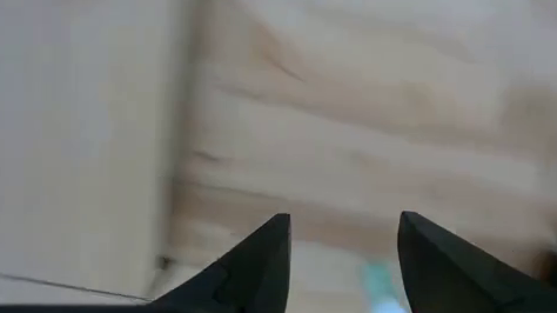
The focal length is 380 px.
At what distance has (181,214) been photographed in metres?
0.327

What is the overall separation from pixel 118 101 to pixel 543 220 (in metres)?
0.360

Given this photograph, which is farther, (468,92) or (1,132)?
(468,92)

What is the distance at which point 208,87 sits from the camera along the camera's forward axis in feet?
0.972

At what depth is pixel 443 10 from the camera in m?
0.275

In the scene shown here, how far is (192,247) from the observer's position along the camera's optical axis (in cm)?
33.5

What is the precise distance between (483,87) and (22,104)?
0.329m

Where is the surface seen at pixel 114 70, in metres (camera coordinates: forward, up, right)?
(0.251, 0.055, -0.103)

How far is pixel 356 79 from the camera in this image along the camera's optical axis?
291mm

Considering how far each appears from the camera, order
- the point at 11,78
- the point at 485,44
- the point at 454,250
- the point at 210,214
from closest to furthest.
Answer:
the point at 454,250 → the point at 11,78 → the point at 485,44 → the point at 210,214

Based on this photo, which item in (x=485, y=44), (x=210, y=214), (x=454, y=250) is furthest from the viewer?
(x=210, y=214)

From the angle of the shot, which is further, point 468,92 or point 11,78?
point 468,92

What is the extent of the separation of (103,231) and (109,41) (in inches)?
5.19

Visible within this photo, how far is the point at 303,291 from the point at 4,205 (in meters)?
0.241

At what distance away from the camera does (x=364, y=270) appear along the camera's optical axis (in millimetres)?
339

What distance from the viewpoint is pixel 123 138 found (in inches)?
10.40

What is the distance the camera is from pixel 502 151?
0.305m

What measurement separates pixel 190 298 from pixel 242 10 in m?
0.253

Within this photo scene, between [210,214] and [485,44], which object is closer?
[485,44]

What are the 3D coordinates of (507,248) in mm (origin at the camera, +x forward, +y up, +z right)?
(330, -84, 209)

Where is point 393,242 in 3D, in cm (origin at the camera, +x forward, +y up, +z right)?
(33.1, -7.7, 10.2)

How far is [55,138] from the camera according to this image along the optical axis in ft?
0.872

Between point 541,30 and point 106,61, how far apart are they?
31.3cm
